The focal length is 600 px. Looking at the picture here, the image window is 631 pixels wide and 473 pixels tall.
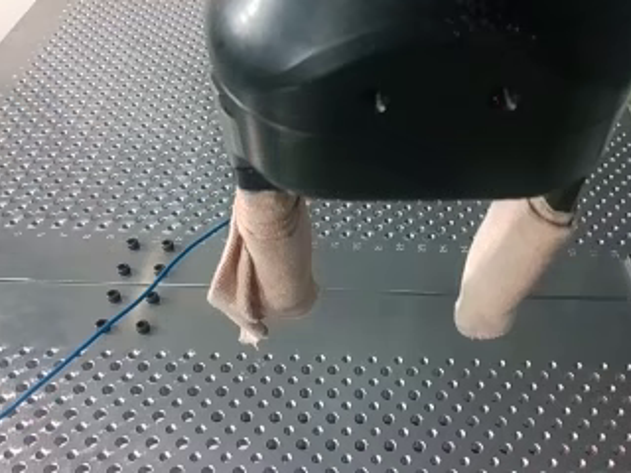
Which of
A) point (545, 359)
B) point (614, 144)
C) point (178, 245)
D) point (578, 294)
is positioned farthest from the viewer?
point (614, 144)

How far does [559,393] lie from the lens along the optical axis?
43.5 cm

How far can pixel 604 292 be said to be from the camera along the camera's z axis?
1.665ft

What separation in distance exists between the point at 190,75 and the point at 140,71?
0.196 feet

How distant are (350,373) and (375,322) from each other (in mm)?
54

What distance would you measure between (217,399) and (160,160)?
293 mm

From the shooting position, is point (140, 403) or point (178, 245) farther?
point (178, 245)

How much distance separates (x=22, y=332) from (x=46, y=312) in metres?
0.022

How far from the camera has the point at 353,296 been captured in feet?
1.647

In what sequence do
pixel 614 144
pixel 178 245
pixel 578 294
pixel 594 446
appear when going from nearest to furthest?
pixel 594 446 < pixel 578 294 < pixel 178 245 < pixel 614 144

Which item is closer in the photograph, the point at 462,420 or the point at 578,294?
the point at 462,420

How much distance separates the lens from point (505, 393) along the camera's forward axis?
435mm

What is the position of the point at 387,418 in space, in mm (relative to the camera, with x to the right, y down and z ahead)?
(51, 130, 420)

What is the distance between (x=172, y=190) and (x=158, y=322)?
163mm

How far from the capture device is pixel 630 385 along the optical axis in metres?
0.441

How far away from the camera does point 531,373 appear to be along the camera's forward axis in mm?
447

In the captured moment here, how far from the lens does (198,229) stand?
55.9cm

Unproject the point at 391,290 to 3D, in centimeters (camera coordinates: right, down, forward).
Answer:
(6.5, 4.6, 50.7)

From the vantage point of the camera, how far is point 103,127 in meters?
0.674

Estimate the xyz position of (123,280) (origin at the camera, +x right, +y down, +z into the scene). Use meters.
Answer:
(-0.160, 0.037, 0.513)

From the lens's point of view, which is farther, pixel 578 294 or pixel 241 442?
pixel 578 294

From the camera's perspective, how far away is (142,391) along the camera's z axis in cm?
43.7

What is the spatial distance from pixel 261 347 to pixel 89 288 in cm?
15.5
